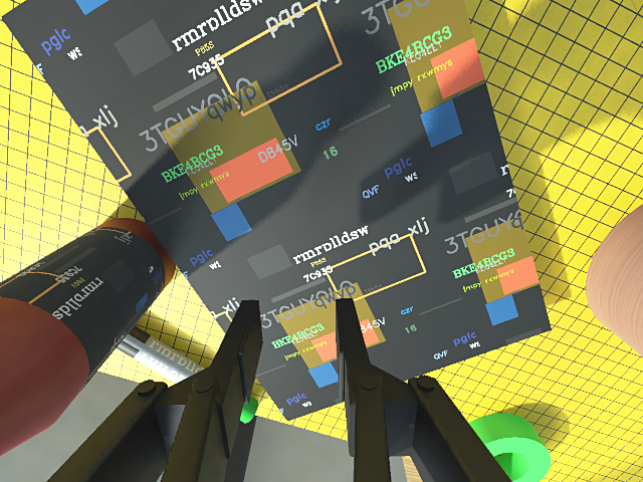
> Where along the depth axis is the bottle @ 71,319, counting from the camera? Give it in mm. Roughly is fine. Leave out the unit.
123
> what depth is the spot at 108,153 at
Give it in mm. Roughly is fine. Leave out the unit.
161
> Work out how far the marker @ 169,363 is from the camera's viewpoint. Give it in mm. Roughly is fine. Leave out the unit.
213
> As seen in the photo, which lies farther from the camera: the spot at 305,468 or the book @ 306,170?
spot at 305,468
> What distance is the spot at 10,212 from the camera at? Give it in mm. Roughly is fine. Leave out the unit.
190
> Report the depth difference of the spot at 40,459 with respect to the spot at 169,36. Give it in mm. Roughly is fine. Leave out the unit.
321
